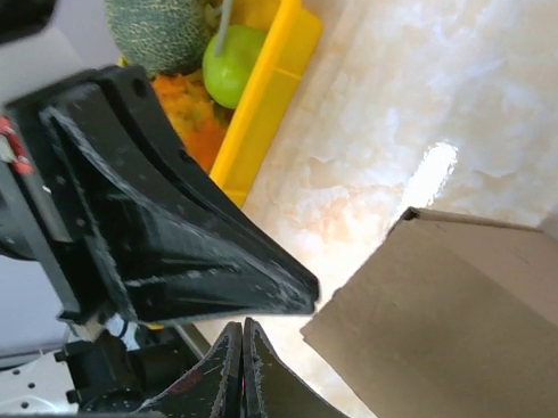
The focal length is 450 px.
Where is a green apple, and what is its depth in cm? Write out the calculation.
Location: (226, 72)
Opposite edges: (213, 98), (243, 25)
Apparent size = √((243 − 213)² + (98 − 25)²) = 79 px
Physical size ≈ 6.8 cm
Depth = focal length × physical size ÷ apparent size = 450 × 6.8 ÷ 79 = 38.7 cm
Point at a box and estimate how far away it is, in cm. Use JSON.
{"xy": [474, 319], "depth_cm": 13.8}
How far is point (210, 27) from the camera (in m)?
0.442
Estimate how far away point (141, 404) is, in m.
0.500
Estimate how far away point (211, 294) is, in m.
0.193
